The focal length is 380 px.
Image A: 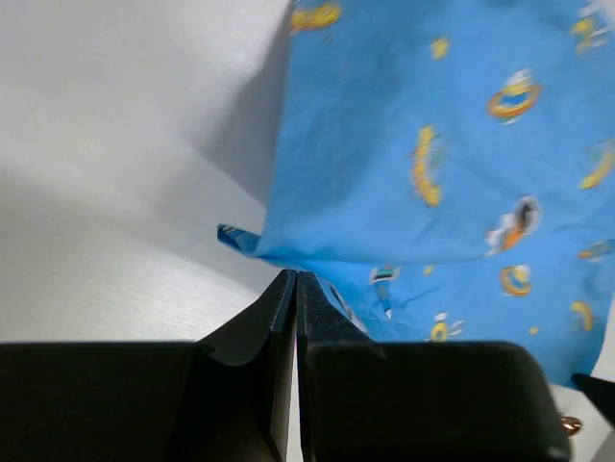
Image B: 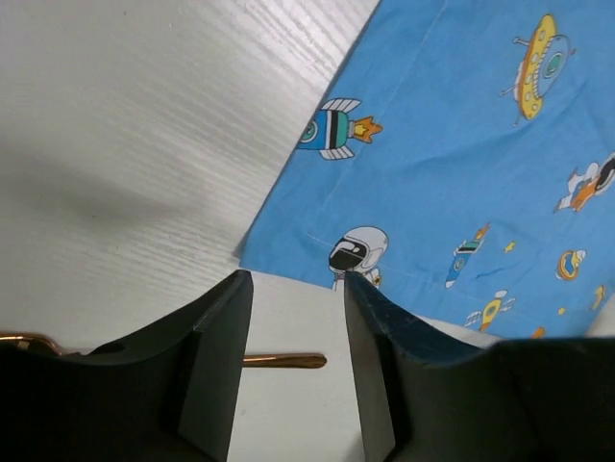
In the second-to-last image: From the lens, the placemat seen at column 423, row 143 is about 25.4 cm away.
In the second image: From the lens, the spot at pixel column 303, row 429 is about 28.0 cm away.
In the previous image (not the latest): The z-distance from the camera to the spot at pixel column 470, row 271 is 34.0 cm.
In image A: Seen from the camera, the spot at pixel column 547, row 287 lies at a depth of 40.0 cm.
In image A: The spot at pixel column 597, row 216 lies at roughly 39.5 cm from the camera.
